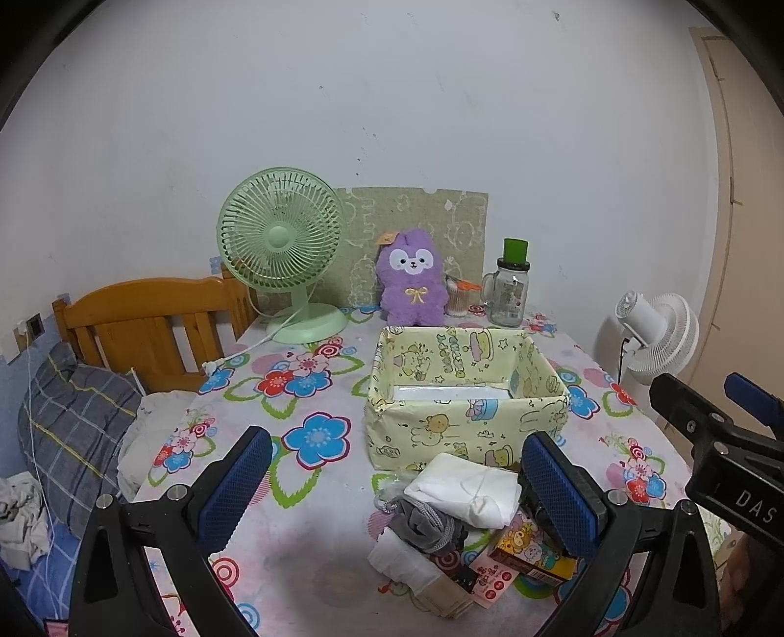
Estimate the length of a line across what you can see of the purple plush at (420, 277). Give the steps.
Actual size ≈ 12.6 cm
Endpoints: (382, 283), (443, 274)
Size in the image = √((443 - 382)² + (283 - 274)²) = 62 px
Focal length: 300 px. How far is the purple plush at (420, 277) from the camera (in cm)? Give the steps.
Distance from the camera = focal length · actual size / size in the image = 300 · 12.6 / 62 = 61.0 cm
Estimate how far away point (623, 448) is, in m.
0.29
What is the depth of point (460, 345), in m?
0.38
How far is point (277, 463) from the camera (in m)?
0.30
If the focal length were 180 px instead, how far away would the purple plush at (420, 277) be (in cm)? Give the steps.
Distance from the camera = focal length · actual size / size in the image = 180 · 12.6 / 62 = 36.6 cm
